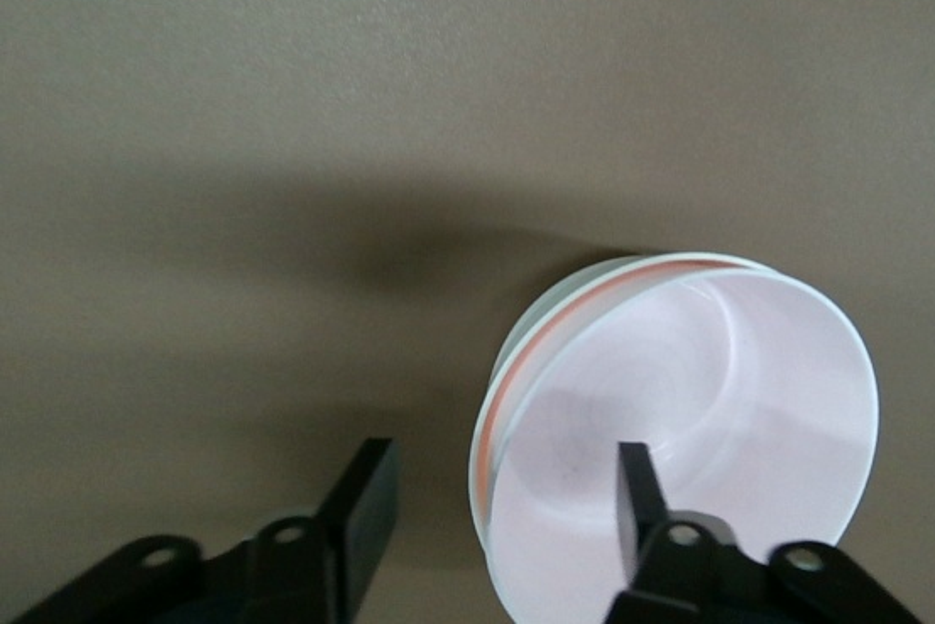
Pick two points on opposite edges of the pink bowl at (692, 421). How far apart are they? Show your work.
Physical size ~ 12.0 cm
Edges: (469, 487), (868, 353)
Size in pixels = sqrt((868 - 469)**2 + (487 - 353)**2) = 421 px
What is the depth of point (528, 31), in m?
0.20
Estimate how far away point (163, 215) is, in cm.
18.6
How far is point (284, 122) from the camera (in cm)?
18.9
